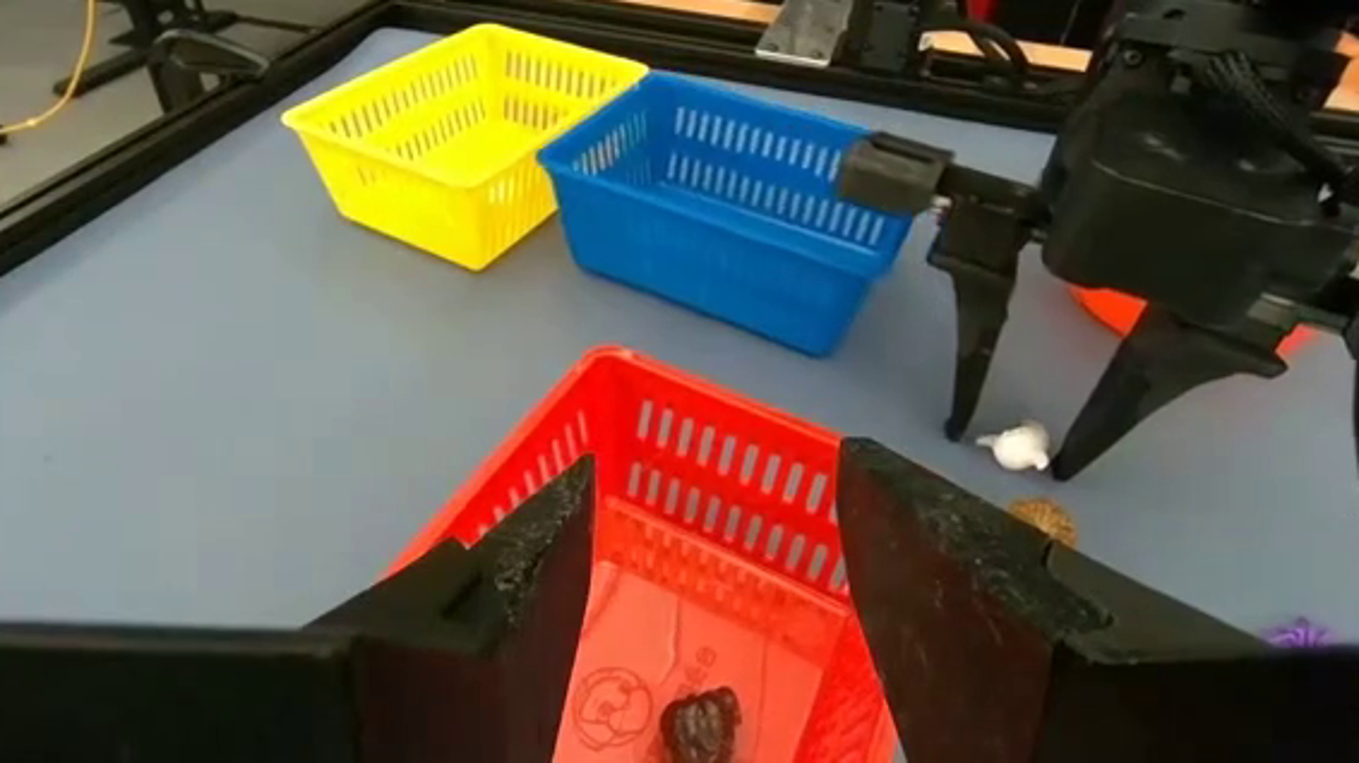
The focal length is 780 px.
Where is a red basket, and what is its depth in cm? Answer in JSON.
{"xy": [678, 476], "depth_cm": 24.7}
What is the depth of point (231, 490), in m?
0.266
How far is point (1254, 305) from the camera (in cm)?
19.5
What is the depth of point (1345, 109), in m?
0.495
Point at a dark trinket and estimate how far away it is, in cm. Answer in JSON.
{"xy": [697, 723], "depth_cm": 20.7}
